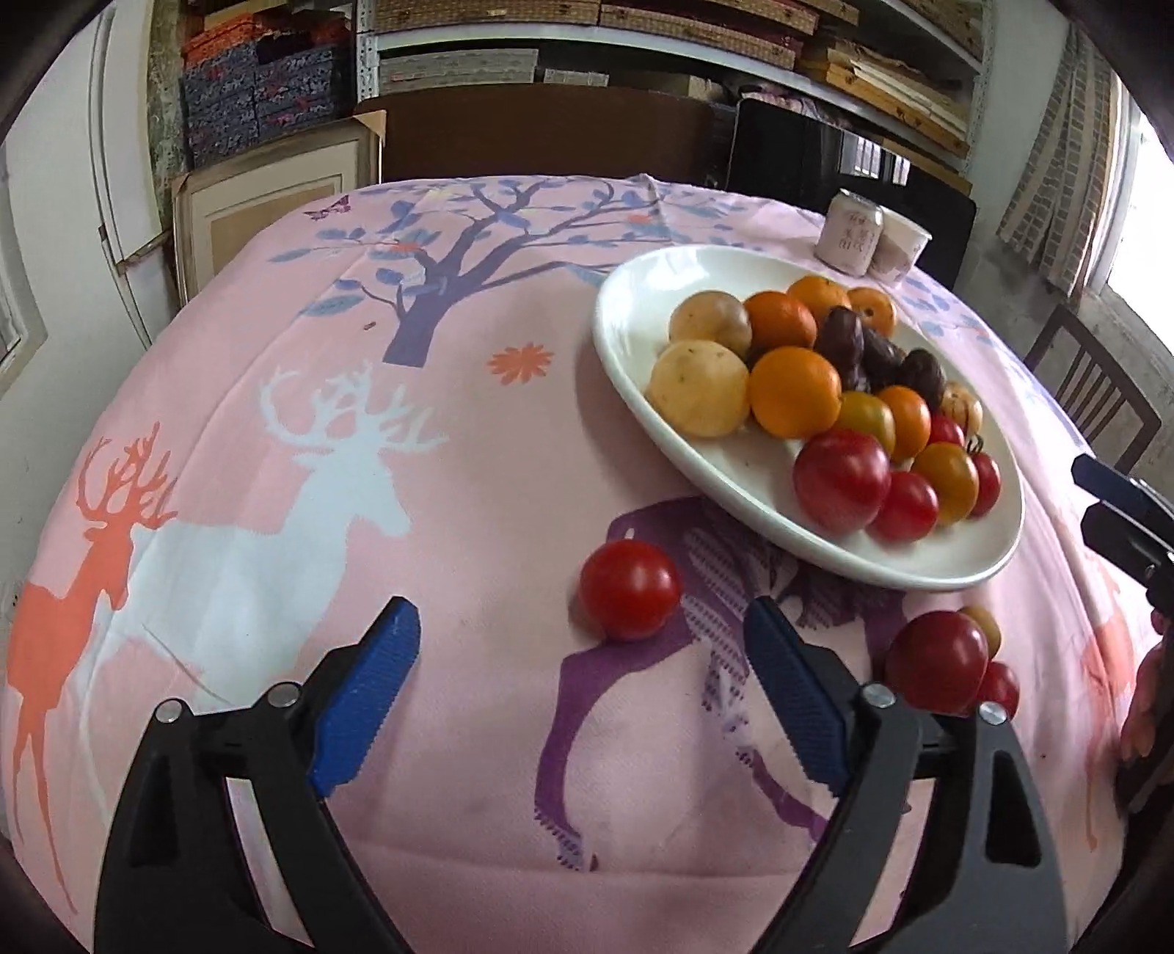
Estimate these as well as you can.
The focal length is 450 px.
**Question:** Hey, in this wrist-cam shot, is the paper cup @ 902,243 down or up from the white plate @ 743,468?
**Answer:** up

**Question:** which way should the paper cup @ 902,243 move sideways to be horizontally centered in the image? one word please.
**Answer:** left

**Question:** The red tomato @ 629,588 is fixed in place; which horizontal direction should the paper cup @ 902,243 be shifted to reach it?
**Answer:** left

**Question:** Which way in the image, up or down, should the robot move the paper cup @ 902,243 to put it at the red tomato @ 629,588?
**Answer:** down

